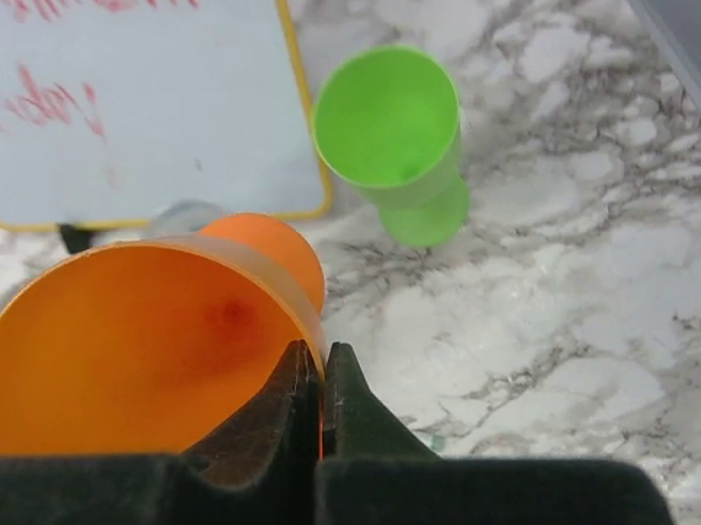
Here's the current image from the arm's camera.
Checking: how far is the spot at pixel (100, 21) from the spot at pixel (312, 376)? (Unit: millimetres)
367 mm.

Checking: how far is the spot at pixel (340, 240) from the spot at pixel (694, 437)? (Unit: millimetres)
302 mm.

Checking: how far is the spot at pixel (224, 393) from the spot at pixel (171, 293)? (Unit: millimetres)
37 mm.

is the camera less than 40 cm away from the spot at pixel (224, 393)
Yes.

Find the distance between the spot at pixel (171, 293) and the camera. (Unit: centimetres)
17.6 cm.

